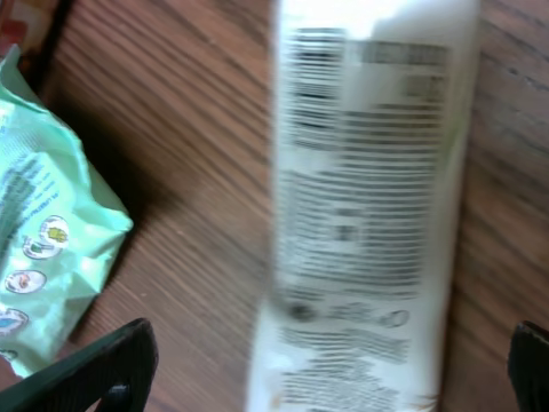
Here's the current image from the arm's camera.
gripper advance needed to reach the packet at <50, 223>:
0.045 m
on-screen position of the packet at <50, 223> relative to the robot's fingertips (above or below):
above
